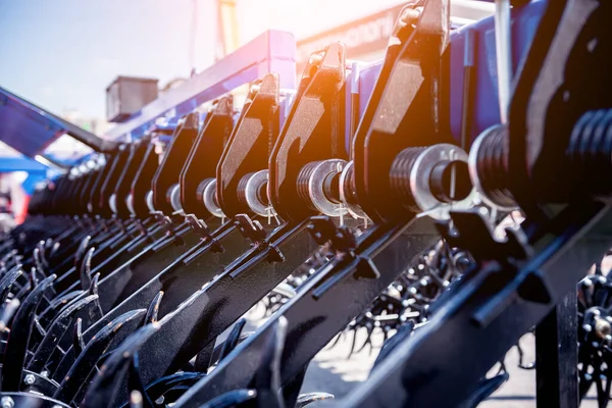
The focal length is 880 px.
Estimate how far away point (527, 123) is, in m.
1.152
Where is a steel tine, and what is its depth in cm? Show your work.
Position in the image: (92, 356)
Opposite edges: (57, 398), (137, 309)
Apparent size = sqrt((137 - 57)^2 + (398 - 309)^2) = 120 px
Actual size ≈ 19.2 cm
Distance = focal length * actual size / apparent size = 880 * 19.2 / 120 = 140.8 cm
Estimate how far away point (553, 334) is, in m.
1.494
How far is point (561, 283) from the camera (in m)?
1.158
